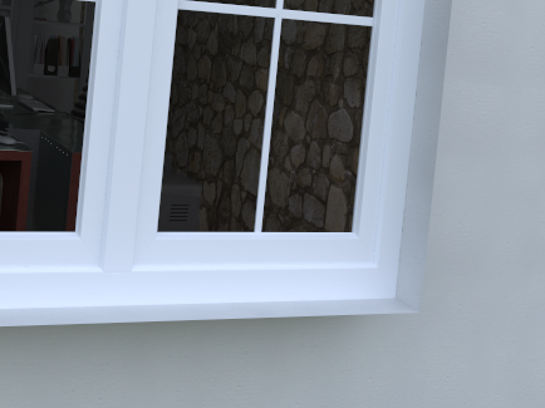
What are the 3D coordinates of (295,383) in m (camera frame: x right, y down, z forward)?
(0.06, 0.47, 3.08)

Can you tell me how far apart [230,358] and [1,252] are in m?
0.72

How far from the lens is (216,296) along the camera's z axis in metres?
2.78

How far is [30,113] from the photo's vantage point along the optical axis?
18.8 feet

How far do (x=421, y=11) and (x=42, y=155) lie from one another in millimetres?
2683

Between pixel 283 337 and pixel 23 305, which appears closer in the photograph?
pixel 23 305

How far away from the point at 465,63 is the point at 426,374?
35.0 inches

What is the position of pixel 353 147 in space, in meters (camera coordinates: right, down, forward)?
(0.34, -0.23, 4.63)

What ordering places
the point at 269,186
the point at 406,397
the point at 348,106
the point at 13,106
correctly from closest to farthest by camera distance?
the point at 406,397 → the point at 348,106 → the point at 269,186 → the point at 13,106

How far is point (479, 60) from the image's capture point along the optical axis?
3.12m

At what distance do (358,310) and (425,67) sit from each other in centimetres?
64

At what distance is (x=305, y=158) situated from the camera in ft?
16.6

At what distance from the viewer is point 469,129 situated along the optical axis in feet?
10.3

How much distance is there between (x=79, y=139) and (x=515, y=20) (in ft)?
7.87

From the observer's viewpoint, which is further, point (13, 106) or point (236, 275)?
point (13, 106)

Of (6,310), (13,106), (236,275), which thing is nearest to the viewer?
(6,310)

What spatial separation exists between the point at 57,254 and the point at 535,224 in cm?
145

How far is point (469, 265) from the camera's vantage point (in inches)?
127

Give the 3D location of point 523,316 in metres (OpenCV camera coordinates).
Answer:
(0.74, 0.33, 3.35)

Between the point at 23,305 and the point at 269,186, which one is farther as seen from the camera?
the point at 269,186

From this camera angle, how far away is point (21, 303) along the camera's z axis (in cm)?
259

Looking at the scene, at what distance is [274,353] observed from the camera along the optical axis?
3039 millimetres

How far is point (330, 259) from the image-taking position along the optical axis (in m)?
2.91
